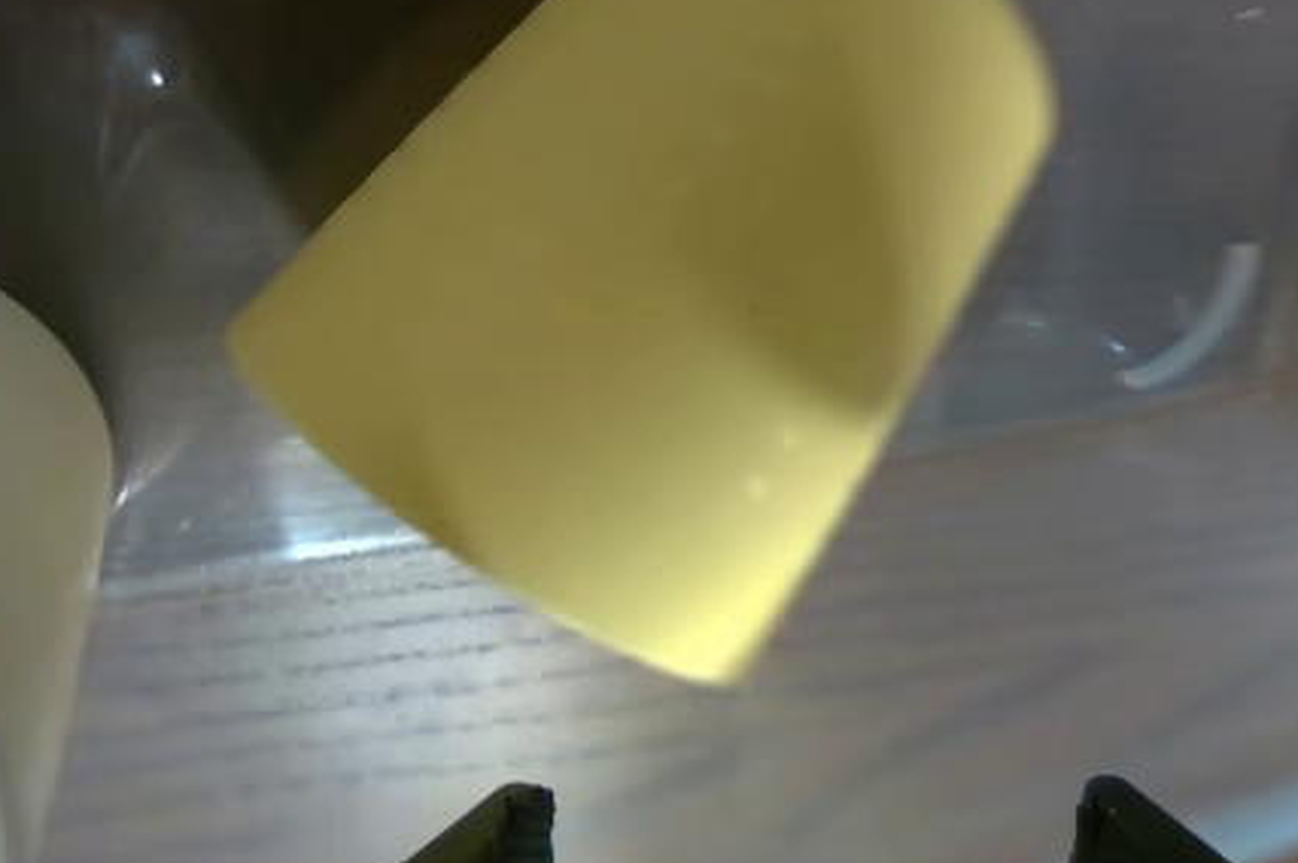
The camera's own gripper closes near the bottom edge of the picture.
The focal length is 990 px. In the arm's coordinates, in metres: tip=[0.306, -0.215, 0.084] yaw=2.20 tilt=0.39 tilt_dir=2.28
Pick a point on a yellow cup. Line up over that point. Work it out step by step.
Yellow cup: at (597, 329)
Spot straight below the gripper: (586, 467)
Error right in the picture ≈ -0.010 m
Error up in the picture ≈ 0.044 m
Picture right, in the arm's axes = (cos(yaw), sin(yaw)) = (cos(2.20), sin(2.20)) = (-0.589, 0.808)
Picture up, in the arm's axes = (-sin(yaw), cos(yaw)) = (-0.808, -0.589)
Move = error right × picture right + error up × picture up = -0.010 × (-0.589, 0.808) + 0.044 × (-0.808, -0.589) = (-0.030, -0.034) m
New position = tip + move = (0.306, -0.215) + (-0.030, -0.034) = (0.276, -0.249) m
Distance to move = √((-0.030)² + (-0.034)²) = 0.045 m
Lined up before the move (within 0.02 m)? 0.045 ≥ 0.02, so no
